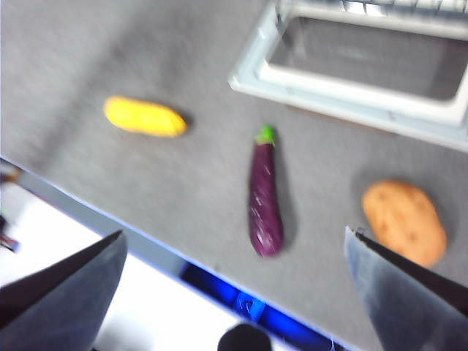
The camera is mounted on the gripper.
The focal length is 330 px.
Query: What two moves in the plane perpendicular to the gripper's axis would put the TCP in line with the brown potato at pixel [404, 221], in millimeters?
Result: Right: 156 millimeters; down: 83 millimeters
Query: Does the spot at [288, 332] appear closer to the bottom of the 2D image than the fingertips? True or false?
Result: True
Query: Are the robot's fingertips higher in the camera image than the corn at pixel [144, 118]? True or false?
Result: False
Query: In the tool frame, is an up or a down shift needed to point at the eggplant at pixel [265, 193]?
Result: Down
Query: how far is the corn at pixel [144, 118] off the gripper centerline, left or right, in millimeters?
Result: Left: 133 millimeters
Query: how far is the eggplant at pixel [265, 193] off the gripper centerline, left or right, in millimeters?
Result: Right: 30 millimeters
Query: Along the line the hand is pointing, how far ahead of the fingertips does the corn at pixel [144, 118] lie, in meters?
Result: Around 0.347 meters
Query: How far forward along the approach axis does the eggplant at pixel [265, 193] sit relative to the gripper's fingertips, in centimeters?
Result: Around 23.5 centimeters
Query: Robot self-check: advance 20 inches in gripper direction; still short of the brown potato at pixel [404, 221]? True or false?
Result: False
